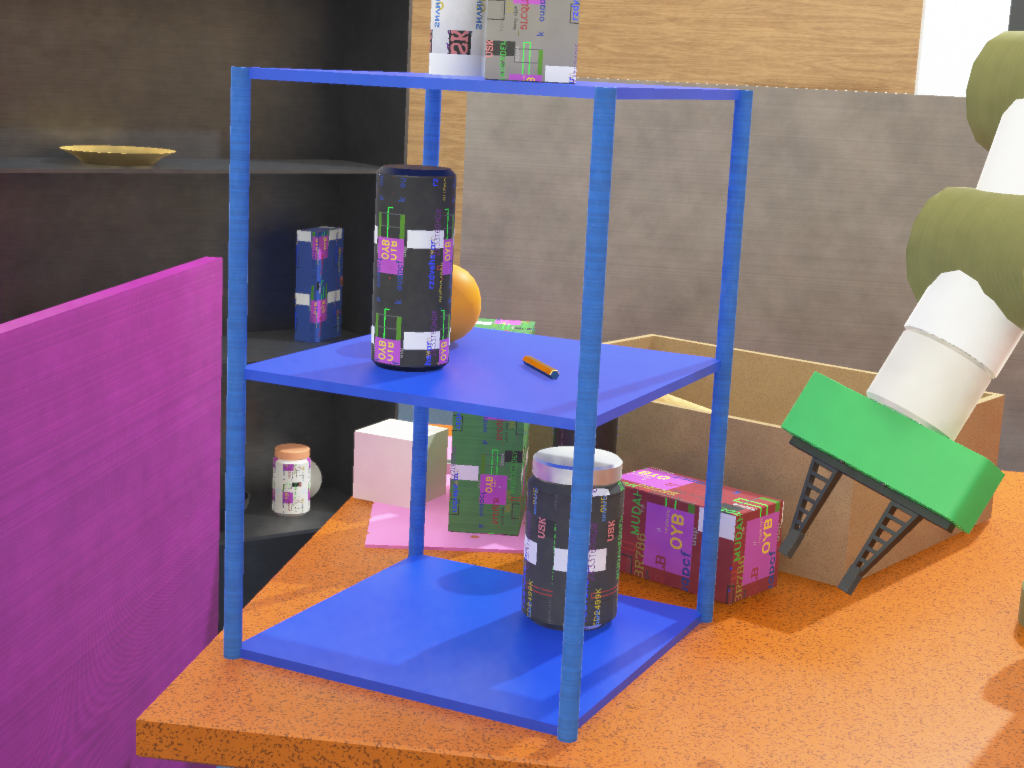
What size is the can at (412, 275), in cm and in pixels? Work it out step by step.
Physical size ≈ 13.5 cm
Opposite edges: (410, 371), (416, 165)
Size in pixels = √((416 - 410)² + (371 - 165)²) = 206 px
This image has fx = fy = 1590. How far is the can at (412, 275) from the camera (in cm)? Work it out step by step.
Depth = focal length × physical size / size in pixels = 1590 × 13.5 / 206 = 104.2 cm
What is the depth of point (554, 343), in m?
1.192
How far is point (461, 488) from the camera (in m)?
1.374
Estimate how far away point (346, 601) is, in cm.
118.2
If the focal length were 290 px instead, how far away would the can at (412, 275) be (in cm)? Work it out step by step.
Depth = focal length × physical size / size in pixels = 290 × 13.5 / 206 = 19.0 cm
